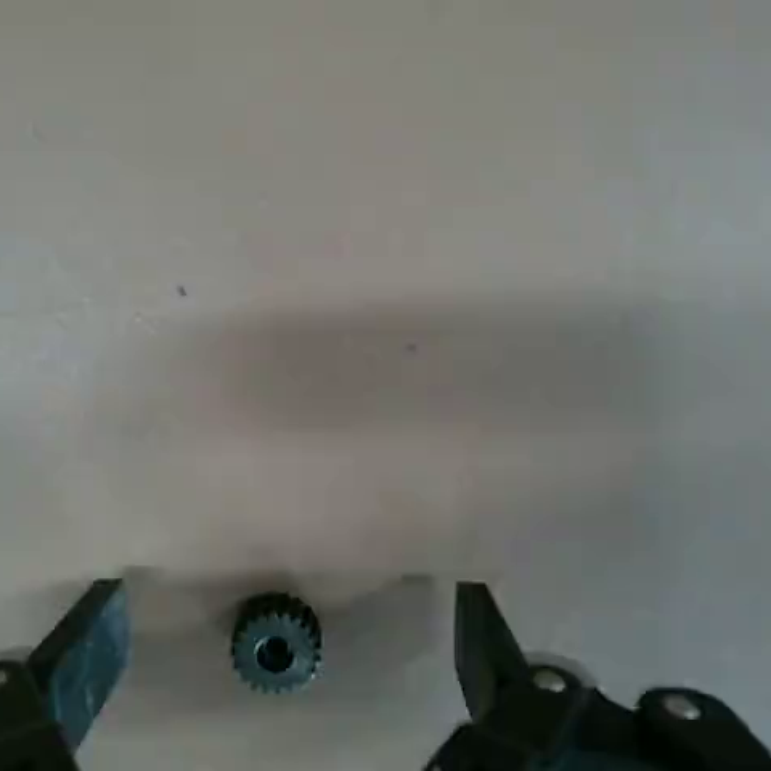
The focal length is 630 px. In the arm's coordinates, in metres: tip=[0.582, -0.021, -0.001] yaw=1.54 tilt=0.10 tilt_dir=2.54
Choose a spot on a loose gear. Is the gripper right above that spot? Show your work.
Loose gear: at (275, 643)
Where the gripper would land: (294, 596)
Offset right in the picture ≈ -0.005 m
Offset up in the picture ≈ -0.010 m
Picture right, in the arm's axes = (cos(yaw), sin(yaw)) = (cos(1.54), sin(1.54)) = (0.031, 1.000)
Picture up, in the arm's axes = (-sin(yaw), cos(yaw)) = (-1.000, 0.031)
Move = offset right · picture right + offset up · picture up = -0.005 · (0.031, 1.000) + (-0.010) · (-1.000, 0.031) = (0.010, -0.005) m
New position = tip + move = (0.582, -0.021) + (0.010, -0.005) = (0.592, -0.026) m
Distance to move = √(0.010² + (-0.005)²) = 0.011 m
Lined up (within 0.02 m)? 0.011 < 0.02, so yes
